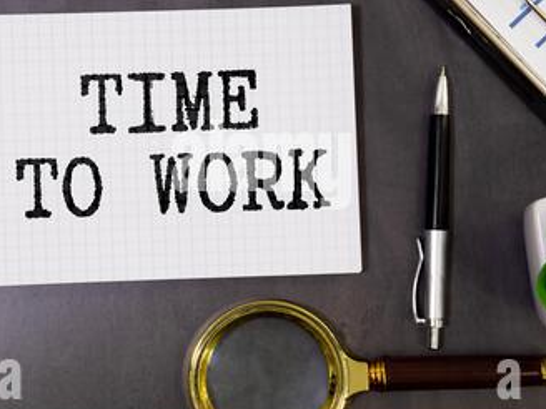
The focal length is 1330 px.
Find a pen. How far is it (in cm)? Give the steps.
Location: (436, 218)
Edge pixels: (430, 348), (443, 68)
Size in pixels = sqrt((443 - 430)^2 + (348 - 68)^2) = 280 px
Physical size: about 14.5 cm
Distance = focal length * physical size / size in pixels = 1330 * 14.5 / 280 = 68.9 cm
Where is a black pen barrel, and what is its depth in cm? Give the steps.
Location: (438, 173)
Edge pixels: (438, 228), (440, 115)
Size in pixels = sqrt((440 - 438)^2 + (228 - 115)^2) = 113 px
Physical size: about 5.9 cm
Distance = focal length * physical size / size in pixels = 1330 * 5.9 / 113 = 69.4 cm
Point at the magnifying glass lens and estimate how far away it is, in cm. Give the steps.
Location: (268, 369)
Edge pixels: (208, 371), (327, 369)
Size in pixels = sqrt((327 - 208)^2 + (371 - 369)^2) = 119 px
Physical size: about 6.0 cm
Distance = focal length * physical size / size in pixels = 1330 * 6.0 / 119 = 67.1 cm
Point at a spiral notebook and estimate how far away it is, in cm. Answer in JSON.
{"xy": [153, 145], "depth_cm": 69.4}
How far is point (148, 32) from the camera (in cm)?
69.2
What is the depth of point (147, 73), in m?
0.69
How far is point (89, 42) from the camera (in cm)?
69.2
